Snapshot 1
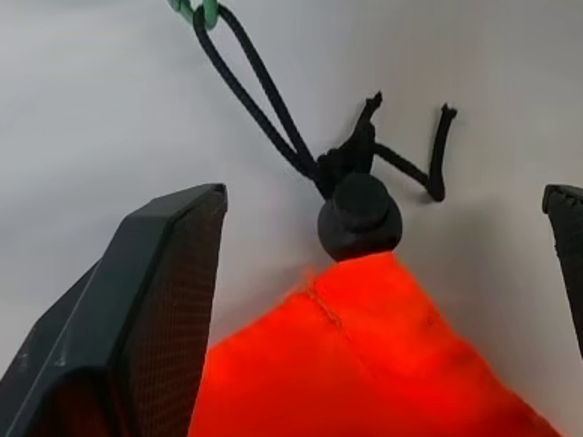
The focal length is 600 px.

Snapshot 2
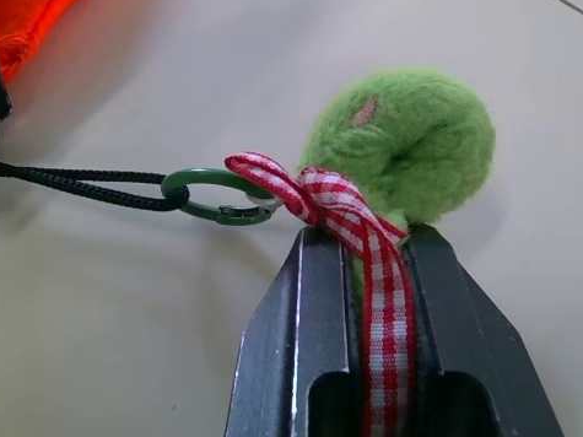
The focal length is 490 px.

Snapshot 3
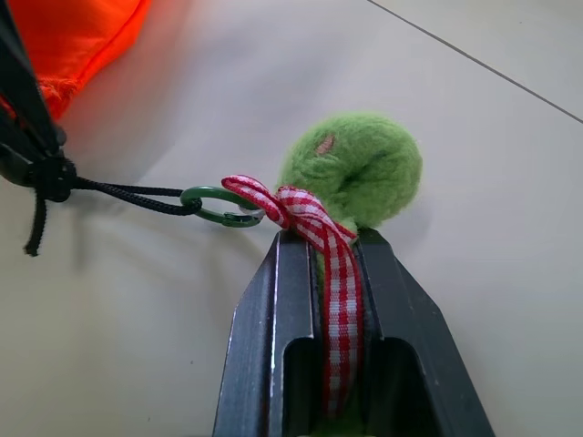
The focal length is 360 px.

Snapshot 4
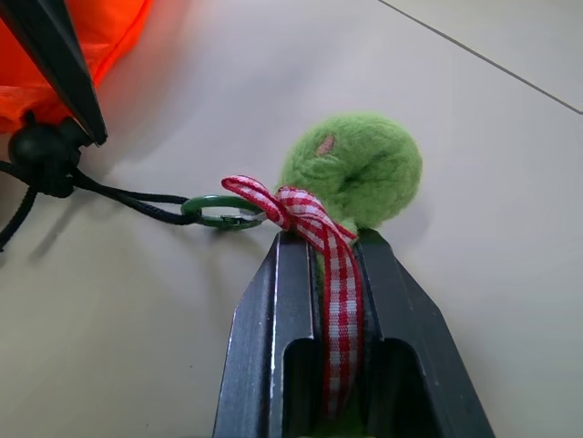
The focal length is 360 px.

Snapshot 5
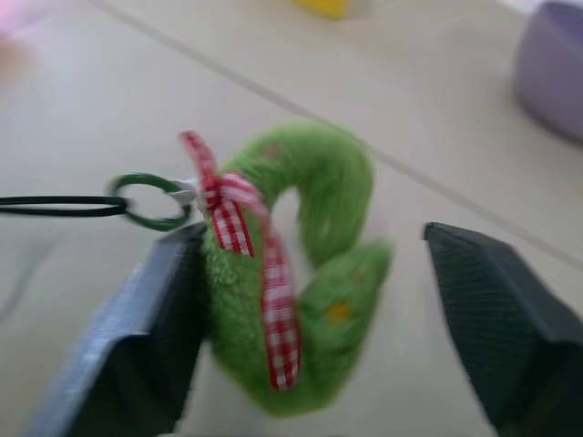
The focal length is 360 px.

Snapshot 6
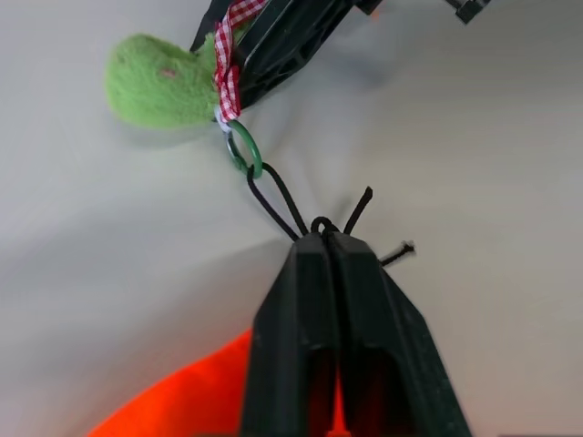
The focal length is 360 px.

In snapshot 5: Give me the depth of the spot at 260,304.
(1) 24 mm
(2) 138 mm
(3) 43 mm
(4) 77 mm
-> 4
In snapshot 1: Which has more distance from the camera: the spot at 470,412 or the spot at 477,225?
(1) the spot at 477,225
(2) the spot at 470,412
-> 1
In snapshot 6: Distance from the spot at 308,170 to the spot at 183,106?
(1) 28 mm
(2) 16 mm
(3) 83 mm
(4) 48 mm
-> 4
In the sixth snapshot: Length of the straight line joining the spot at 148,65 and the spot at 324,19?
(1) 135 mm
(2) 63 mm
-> 2
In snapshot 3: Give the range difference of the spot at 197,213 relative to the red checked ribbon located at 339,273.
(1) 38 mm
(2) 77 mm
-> 1
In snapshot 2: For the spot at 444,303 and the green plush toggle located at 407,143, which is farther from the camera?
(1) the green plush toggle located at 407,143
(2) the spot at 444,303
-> 1
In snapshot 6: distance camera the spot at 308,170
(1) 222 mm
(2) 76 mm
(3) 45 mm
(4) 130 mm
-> 4
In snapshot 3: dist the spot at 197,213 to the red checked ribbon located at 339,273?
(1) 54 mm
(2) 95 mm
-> 1
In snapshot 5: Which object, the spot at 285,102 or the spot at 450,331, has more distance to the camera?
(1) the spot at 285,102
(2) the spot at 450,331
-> 1
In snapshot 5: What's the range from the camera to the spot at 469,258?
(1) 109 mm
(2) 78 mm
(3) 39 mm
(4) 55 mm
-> 2
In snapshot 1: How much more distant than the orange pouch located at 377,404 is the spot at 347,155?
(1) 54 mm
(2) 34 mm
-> 2
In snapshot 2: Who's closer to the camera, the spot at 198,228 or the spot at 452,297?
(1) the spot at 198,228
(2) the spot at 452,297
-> 2
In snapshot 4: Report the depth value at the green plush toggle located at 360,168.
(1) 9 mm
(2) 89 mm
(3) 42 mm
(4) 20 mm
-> 2
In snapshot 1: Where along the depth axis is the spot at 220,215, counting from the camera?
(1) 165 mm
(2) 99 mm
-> 2
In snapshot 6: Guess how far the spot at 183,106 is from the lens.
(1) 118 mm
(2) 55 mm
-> 1
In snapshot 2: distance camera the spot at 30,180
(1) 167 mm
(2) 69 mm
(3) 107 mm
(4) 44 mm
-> 3
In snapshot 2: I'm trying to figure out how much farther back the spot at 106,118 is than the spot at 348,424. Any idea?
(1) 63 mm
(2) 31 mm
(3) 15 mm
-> 1
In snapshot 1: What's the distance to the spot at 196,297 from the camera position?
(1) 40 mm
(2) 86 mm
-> 2
